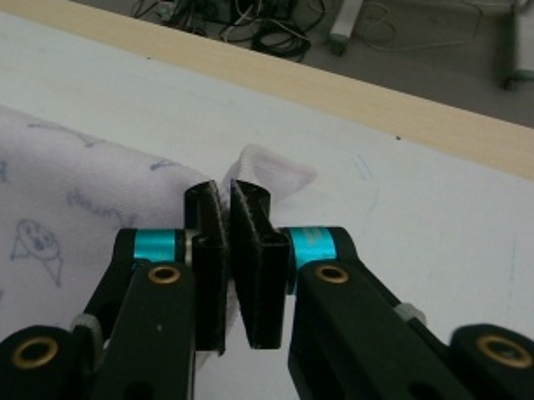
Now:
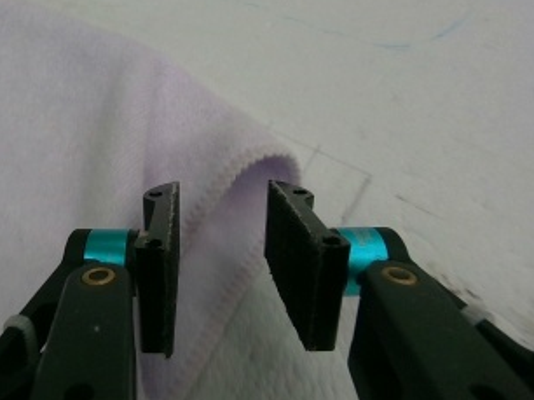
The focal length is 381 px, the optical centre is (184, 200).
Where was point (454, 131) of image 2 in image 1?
out of view
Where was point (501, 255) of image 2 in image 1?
out of view
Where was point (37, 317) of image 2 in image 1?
on the gripper
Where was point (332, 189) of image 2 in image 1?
out of view
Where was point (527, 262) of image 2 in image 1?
out of view
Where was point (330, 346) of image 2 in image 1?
on the gripper
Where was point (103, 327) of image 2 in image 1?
on the gripper
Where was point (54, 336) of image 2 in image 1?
on the gripper
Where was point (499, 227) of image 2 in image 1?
out of view
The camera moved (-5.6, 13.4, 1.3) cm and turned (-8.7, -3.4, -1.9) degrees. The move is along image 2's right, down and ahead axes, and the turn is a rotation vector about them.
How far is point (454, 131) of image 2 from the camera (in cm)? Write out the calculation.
Match in image 1: out of view, so can't triangulate
Depth ≈ 13.5 cm
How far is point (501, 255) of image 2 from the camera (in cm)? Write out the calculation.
Match in image 1: out of view, so can't triangulate
Depth ≈ 11.4 cm
